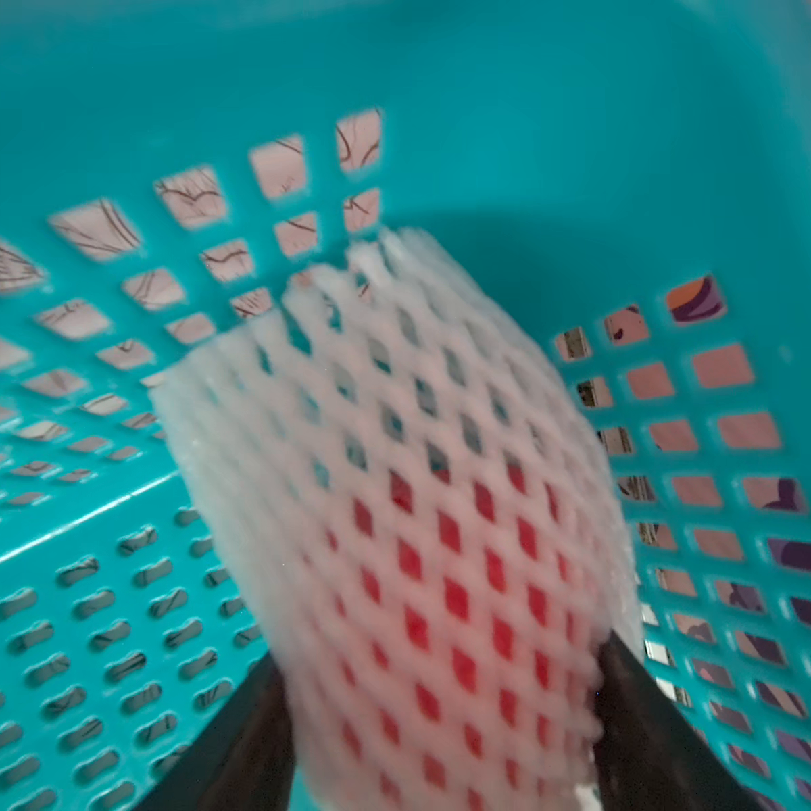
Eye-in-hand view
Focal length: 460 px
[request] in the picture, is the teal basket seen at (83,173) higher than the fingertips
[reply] Yes.
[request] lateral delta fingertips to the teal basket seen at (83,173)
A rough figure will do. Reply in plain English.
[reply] Roughly 4 cm left for the teal basket.
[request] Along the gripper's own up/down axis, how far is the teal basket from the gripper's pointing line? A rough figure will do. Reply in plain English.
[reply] 9 cm up relative to the gripper axis.
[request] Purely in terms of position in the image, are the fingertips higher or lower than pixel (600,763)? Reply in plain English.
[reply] The fingertips are higher in the image.
